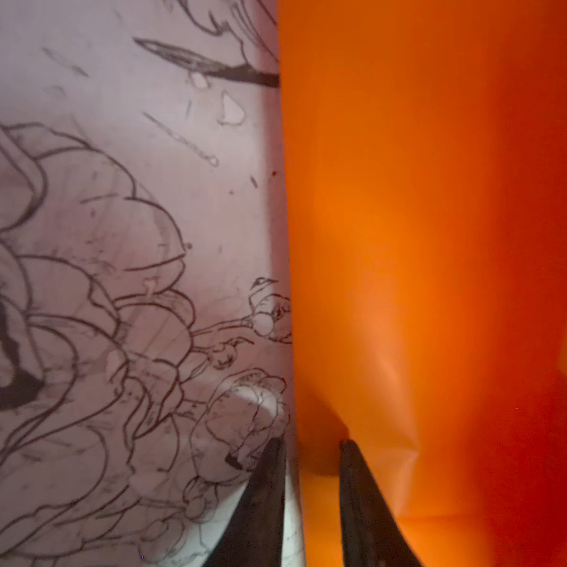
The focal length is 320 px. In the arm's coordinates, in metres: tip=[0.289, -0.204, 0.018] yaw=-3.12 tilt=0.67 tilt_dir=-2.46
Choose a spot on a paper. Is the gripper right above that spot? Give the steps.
Paper: at (85, 310)
Where the gripper would land: (295, 447)
Gap right in the picture: about -0.052 m
Gap up in the picture: about 0.046 m
Picture right, in the arm's axes = (cos(yaw), sin(yaw)) = (cos(-3.12), sin(-3.12)) = (-1.000, -0.022)
Picture up, in the arm's axes = (-sin(yaw), cos(yaw)) = (0.022, -1.000)
Move = gap right * picture right + gap up * picture up = -0.052 * (-1.000, -0.022) + 0.046 * (0.022, -1.000) = (0.053, -0.045) m
Goal = tip + move = (0.289, -0.204) + (0.053, -0.045) = (0.342, -0.249) m
Distance to move = sqrt(0.053^2 + (-0.045)^2) = 0.070 m
Lined up (within 0.02 m)? 0.070 >= 0.02, so no
